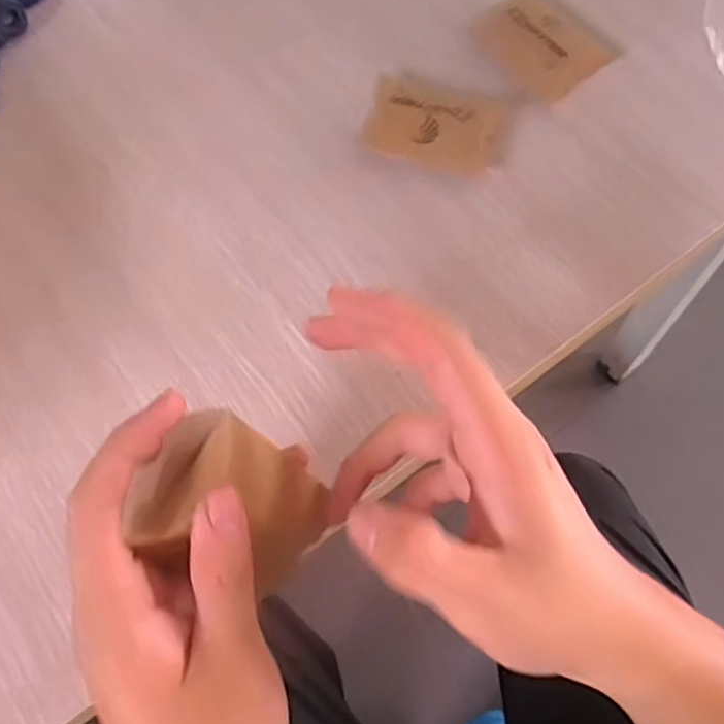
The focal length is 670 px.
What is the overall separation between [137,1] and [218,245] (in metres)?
0.191

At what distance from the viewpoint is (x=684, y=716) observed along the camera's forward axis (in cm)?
24.4

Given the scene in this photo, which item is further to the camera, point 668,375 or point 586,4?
point 668,375

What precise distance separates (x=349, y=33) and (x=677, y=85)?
7.84 inches

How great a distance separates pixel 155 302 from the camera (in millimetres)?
361

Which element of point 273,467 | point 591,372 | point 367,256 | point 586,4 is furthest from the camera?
point 591,372

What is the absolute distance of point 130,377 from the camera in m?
0.343

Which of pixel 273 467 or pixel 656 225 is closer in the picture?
pixel 273 467

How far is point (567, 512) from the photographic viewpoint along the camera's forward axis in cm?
22.5

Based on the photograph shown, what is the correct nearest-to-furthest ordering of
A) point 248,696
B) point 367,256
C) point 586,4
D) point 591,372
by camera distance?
point 248,696 → point 367,256 → point 586,4 → point 591,372

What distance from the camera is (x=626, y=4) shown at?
425 millimetres

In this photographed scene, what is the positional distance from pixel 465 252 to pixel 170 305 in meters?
0.157

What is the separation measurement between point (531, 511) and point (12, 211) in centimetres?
32.7

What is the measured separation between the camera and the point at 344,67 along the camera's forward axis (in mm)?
419

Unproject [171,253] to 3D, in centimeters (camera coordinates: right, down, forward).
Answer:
(-10.1, -5.7, 37.2)

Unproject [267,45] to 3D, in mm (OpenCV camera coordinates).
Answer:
(-57, -193, 435)

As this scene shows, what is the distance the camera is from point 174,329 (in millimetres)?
354

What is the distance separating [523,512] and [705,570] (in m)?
1.169

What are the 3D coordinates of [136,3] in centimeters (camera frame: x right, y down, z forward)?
(-14.0, -22.3, 44.9)

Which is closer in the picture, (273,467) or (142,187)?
(273,467)

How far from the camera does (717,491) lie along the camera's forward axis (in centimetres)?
114.6

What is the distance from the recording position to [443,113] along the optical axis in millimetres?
377

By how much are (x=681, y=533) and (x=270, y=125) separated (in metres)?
1.121
